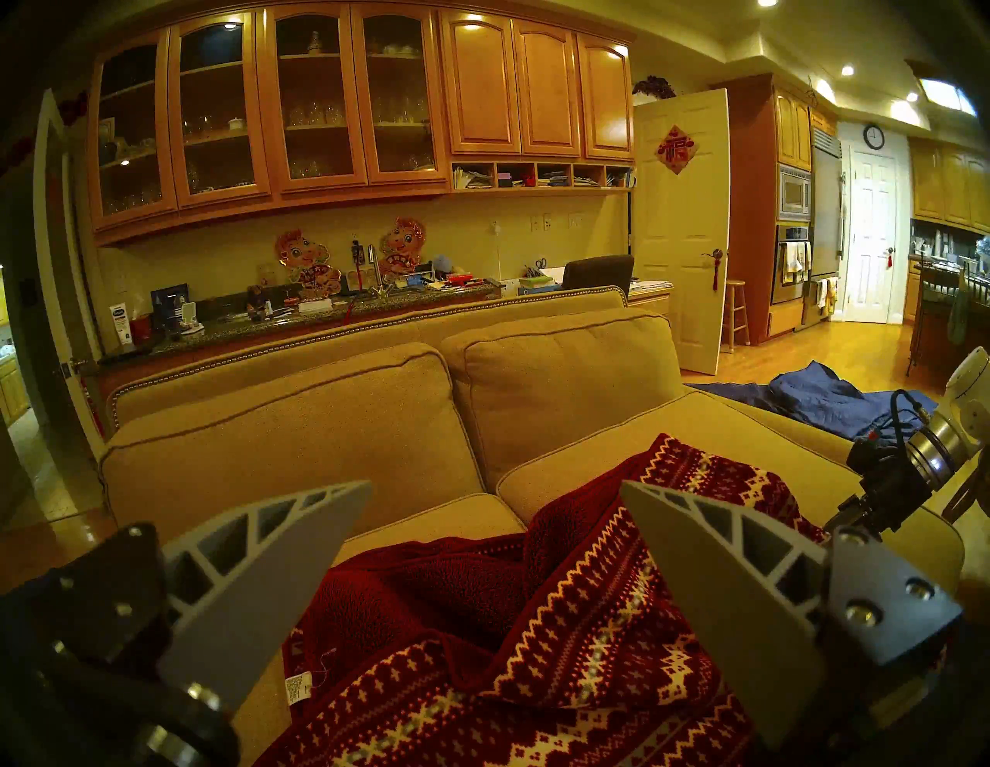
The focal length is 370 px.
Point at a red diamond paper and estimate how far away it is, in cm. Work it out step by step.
Location: (678, 147)
Edge pixels: (664, 164), (688, 135)
Apparent size = √((688 − 664)² + (164 − 135)²) = 38 px
Physical size ≈ 25.6 cm
Distance from the camera = focal length × physical size ÷ apparent size = 370 × 25.6 ÷ 38 = 249.3 cm
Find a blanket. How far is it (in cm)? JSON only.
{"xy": [541, 645], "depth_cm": 30.0}
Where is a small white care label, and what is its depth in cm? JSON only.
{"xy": [297, 685], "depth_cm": 31.5}
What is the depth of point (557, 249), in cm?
258.2
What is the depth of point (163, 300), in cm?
157.9
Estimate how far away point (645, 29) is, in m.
1.940
